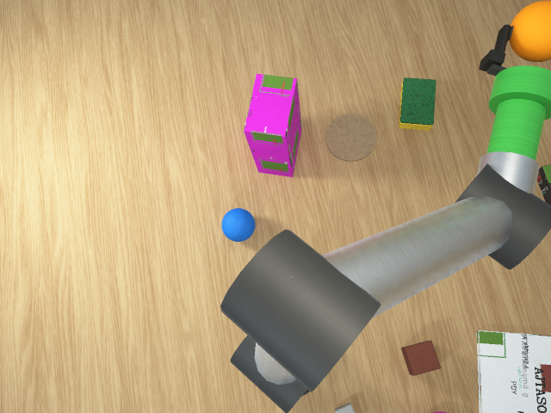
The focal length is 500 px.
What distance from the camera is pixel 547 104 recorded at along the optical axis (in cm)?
61.6

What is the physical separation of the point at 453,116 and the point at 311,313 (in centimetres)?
65.1

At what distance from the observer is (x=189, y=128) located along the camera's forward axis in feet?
3.09

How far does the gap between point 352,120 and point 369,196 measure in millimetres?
146

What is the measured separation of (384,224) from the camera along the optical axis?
857 mm

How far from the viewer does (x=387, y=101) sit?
0.92 m

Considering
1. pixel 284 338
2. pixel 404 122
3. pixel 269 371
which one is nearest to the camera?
pixel 284 338

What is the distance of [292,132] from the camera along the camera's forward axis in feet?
2.60

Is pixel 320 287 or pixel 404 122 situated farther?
pixel 404 122

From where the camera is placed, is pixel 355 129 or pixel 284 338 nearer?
pixel 284 338

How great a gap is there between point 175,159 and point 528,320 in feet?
2.14

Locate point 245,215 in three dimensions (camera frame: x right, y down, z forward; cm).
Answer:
(-4.9, 1.5, 83.2)

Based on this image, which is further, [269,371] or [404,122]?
[404,122]

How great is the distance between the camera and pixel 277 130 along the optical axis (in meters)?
0.73

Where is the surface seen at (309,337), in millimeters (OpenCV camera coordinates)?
(25, 95, 365)

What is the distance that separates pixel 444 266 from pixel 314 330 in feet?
0.60

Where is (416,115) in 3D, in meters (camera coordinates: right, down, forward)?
(0.244, -0.158, 0.876)

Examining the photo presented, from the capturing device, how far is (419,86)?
89.1 cm

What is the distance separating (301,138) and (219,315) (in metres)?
0.34

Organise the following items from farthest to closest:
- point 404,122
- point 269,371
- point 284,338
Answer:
point 404,122 > point 269,371 > point 284,338

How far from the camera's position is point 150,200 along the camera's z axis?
908 millimetres

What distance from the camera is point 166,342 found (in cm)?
83.5

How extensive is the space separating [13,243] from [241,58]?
54.2 centimetres
